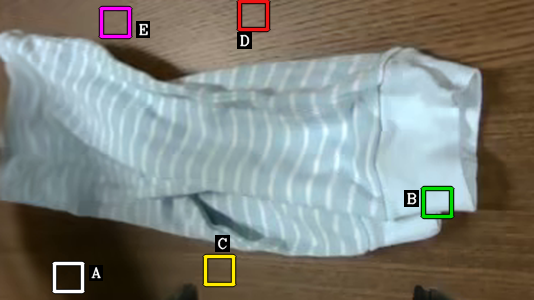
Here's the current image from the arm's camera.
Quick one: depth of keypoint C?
~26.4 cm

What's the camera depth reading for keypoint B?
~18.8 cm

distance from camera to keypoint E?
~30.3 cm

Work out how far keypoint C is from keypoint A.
~13.4 cm

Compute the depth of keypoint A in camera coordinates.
~33.8 cm

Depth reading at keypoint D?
~24.5 cm

